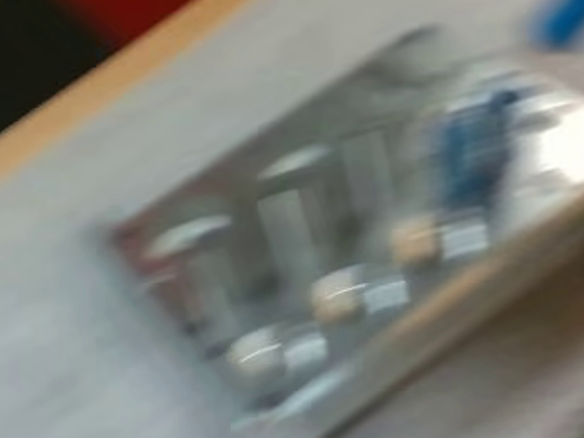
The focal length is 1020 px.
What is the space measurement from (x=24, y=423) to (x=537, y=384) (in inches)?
11.21

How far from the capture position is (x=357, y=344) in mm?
493

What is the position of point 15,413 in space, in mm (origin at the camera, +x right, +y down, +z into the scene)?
(-161, 113, 585)

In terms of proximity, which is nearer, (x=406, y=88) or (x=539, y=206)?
(x=539, y=206)

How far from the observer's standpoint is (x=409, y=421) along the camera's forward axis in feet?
1.692

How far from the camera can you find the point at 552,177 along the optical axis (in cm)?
53.0

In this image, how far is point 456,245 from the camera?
20.41 inches

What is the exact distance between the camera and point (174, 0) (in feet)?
3.972

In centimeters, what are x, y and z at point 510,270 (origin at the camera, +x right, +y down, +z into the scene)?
(10.9, 2.6, 52.0)

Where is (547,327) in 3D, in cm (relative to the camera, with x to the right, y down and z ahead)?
(13.1, 5.6, 53.4)

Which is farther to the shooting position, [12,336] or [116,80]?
[116,80]

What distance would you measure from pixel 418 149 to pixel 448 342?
11.2 centimetres

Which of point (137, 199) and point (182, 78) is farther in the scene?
point (182, 78)

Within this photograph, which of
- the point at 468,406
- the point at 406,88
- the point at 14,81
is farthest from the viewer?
the point at 14,81

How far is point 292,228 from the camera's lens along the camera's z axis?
1.804 ft

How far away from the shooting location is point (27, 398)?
0.591 meters

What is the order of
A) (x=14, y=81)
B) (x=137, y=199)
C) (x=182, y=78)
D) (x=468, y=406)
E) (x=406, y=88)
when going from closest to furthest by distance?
1. (x=468, y=406)
2. (x=406, y=88)
3. (x=137, y=199)
4. (x=182, y=78)
5. (x=14, y=81)

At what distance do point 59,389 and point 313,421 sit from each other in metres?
0.179

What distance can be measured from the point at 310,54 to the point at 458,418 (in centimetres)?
33.0

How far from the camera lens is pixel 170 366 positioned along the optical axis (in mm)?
581

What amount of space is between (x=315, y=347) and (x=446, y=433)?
0.256ft

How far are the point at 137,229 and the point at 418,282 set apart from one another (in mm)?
171

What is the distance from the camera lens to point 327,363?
1.604 ft
